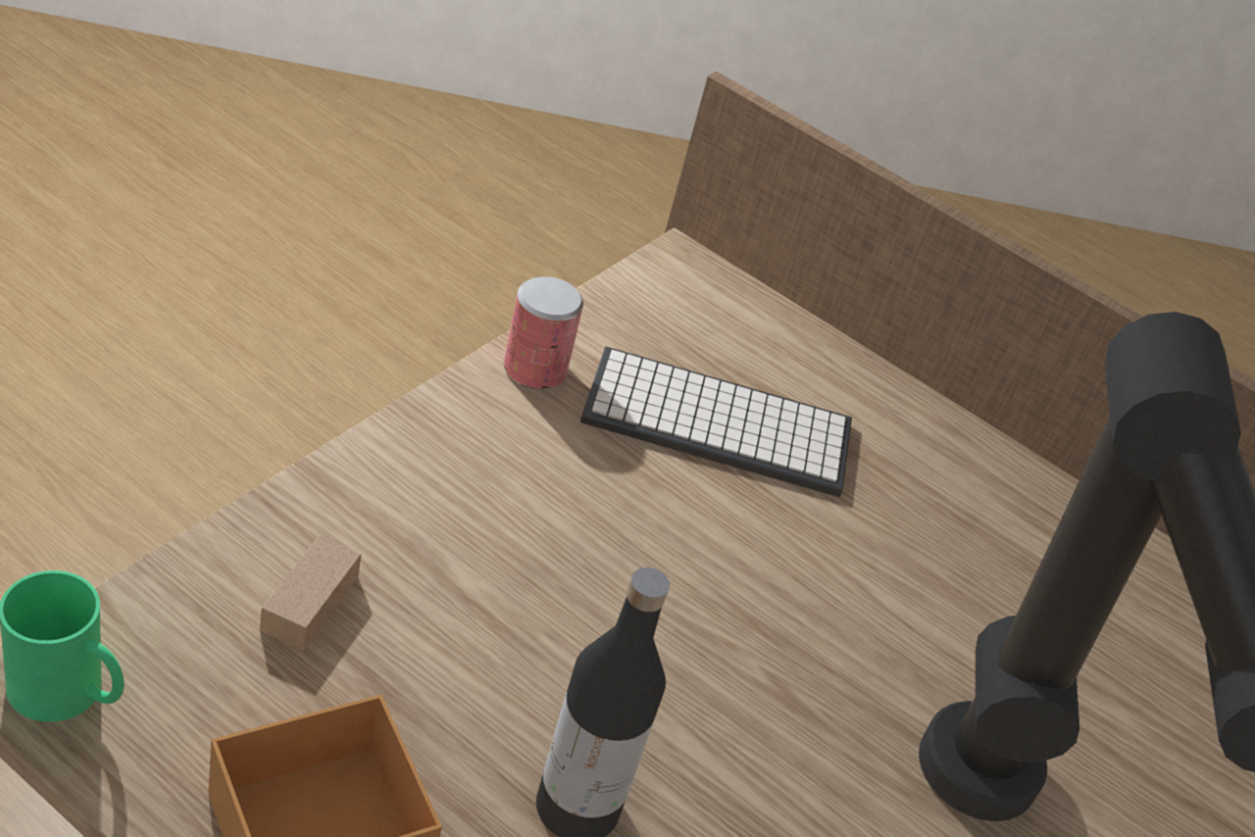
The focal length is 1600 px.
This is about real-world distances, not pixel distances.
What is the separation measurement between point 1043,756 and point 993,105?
8.300 ft

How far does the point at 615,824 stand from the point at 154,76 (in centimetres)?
260.8

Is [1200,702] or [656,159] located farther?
[656,159]

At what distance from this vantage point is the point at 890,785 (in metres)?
1.50

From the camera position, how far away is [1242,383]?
5.598 feet

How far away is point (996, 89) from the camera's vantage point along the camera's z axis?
3667mm

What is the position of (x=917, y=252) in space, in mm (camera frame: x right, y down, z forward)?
(341, -196, 1882)

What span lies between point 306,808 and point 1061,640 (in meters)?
0.66

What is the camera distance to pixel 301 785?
53.81 inches

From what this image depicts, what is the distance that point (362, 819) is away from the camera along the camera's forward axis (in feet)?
4.44

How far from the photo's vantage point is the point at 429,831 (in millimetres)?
1274

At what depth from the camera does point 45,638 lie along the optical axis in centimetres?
140.2

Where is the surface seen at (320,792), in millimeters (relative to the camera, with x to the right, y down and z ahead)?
(-263, 320, 1366)

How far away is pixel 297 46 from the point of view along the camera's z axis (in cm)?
365.2

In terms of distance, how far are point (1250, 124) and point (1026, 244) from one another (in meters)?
0.58

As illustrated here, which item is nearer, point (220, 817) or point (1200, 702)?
point (220, 817)

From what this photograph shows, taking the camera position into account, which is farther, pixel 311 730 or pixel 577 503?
pixel 577 503
